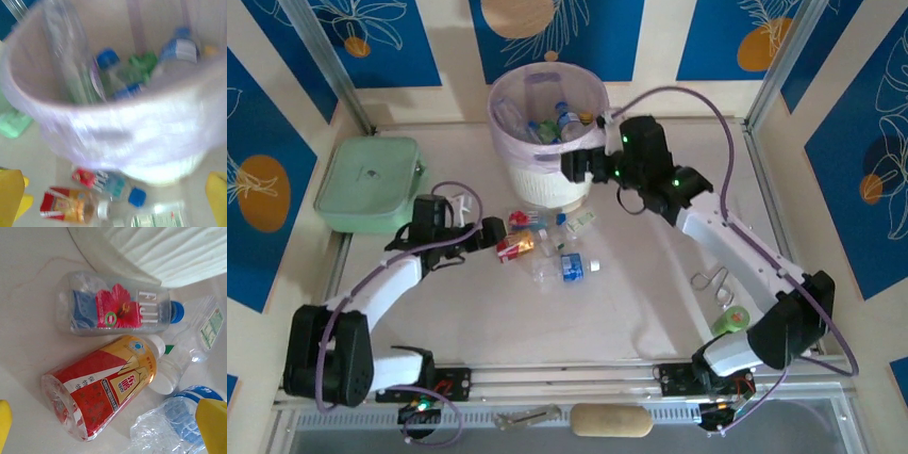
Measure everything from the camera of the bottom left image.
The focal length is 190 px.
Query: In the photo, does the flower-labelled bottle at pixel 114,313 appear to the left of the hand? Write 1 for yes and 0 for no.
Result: 0
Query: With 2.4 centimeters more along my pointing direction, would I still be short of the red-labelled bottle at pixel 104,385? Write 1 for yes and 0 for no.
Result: 1
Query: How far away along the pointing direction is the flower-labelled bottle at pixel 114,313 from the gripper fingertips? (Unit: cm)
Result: Estimated 8.7 centimeters.
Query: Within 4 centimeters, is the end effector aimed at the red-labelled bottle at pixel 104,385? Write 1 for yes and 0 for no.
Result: 1
